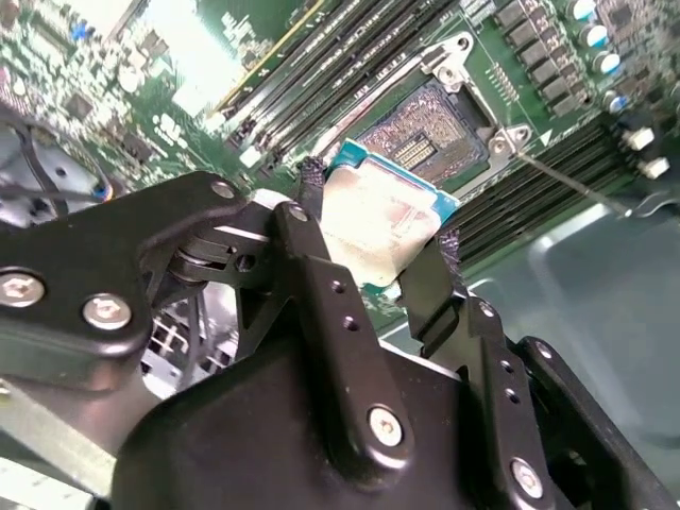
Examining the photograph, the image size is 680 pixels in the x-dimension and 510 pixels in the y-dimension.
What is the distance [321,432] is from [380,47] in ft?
0.578

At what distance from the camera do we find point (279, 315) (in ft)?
0.296

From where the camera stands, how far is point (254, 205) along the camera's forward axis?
0.379 ft

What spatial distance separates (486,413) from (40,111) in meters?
0.248

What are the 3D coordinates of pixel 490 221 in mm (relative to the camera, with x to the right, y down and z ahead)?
(87, -18, 241)

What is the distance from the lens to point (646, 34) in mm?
186

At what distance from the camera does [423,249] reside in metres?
0.153

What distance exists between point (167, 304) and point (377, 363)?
5.1 cm

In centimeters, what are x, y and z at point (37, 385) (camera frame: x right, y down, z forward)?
(-4.1, 1.8, 5.7)

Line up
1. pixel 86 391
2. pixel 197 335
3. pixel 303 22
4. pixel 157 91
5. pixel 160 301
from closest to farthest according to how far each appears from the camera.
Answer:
pixel 86 391
pixel 160 301
pixel 303 22
pixel 157 91
pixel 197 335

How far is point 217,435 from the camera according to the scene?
56 mm

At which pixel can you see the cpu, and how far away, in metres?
(367, 227), 0.147 metres

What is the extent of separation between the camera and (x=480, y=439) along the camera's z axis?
7.3 centimetres

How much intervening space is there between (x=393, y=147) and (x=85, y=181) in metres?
0.183

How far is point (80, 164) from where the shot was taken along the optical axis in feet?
0.761

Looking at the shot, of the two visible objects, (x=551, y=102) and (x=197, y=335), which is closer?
(x=551, y=102)

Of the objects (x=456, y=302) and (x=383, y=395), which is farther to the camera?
(x=456, y=302)

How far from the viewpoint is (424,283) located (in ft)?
0.472
